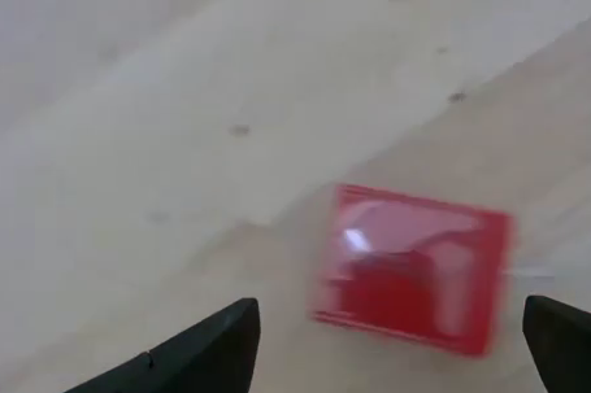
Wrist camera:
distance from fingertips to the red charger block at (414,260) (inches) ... 2.1
